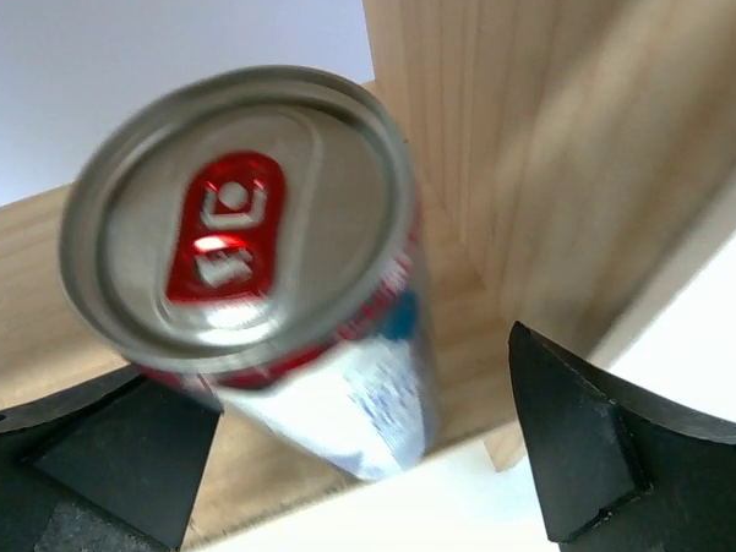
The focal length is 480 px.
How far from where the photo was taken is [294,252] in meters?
0.064

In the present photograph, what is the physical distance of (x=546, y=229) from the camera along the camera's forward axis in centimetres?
11.9

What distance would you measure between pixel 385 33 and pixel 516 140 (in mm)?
122

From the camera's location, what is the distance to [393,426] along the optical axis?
0.112m

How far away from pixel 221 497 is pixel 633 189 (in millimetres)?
166

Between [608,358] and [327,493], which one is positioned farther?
[327,493]

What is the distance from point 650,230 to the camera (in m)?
0.082

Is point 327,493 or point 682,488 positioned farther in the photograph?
point 327,493

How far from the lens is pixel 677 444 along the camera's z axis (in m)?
0.061

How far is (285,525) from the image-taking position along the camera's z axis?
0.360m

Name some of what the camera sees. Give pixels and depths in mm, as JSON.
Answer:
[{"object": "slim blue-silver can", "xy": [266, 231], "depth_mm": 65}, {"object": "shelf", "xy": [535, 134], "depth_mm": 107}]

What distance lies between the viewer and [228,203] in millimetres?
67

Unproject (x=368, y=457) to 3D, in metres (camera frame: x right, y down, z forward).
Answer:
(0.000, 0.047, 0.124)

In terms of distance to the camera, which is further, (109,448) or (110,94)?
(110,94)

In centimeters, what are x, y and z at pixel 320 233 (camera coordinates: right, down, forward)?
(-0.6, -0.6, 6.4)

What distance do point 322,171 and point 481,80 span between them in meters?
0.076

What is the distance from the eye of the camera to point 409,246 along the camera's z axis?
6.5 centimetres

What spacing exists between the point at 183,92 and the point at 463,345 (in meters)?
0.140
